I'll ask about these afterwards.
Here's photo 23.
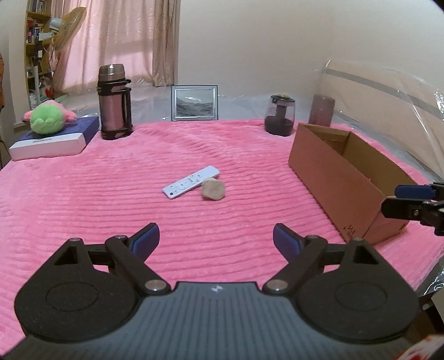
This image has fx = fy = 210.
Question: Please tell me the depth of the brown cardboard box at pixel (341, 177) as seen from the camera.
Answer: The depth is 36.4 centimeters.

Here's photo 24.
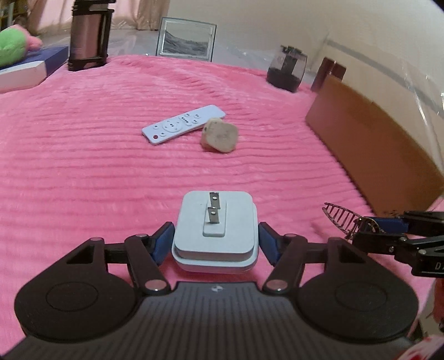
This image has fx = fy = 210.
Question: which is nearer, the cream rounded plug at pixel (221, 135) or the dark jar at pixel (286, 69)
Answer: Going with the cream rounded plug.

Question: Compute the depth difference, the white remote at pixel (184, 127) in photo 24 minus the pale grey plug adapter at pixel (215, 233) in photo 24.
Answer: 18.1 centimeters farther.

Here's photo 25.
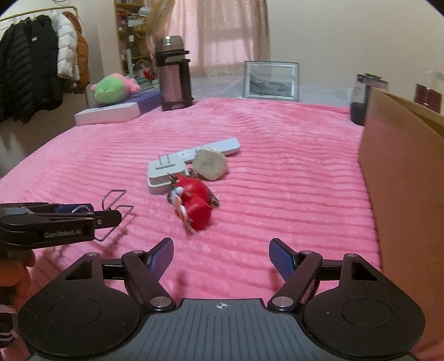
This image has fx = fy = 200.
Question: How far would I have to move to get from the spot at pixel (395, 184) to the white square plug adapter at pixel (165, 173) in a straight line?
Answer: They're about 29.0 centimeters apart.

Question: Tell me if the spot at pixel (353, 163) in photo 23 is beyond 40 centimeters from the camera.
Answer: Yes.

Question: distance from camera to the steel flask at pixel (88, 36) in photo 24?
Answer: It's roughly 40.6 centimeters from the lens.

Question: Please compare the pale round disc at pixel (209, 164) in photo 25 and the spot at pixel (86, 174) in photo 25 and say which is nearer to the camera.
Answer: The pale round disc at pixel (209, 164) in photo 25 is closest.

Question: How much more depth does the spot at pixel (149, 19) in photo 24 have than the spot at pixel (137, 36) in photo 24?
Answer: 60.6 centimeters, approximately.

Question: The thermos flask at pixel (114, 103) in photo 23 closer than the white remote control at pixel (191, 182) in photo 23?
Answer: No.

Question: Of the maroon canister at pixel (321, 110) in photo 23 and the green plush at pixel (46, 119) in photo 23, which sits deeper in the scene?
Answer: The maroon canister sits farther back.

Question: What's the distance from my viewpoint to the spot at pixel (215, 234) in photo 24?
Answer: The depth is 12.8 centimeters.

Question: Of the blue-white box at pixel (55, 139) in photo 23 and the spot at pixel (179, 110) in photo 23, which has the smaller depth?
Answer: The blue-white box at pixel (55, 139) in photo 23 is nearer the lens.

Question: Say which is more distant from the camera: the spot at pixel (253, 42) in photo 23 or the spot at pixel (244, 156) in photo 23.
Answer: Looks like the spot at pixel (253, 42) in photo 23.

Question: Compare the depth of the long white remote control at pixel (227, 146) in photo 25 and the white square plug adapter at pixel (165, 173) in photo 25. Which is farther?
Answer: That's the long white remote control.

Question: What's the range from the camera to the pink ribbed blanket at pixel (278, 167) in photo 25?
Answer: 31.8 centimeters or so.

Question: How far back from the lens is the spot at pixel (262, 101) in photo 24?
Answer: Maybe 47.7 centimeters.

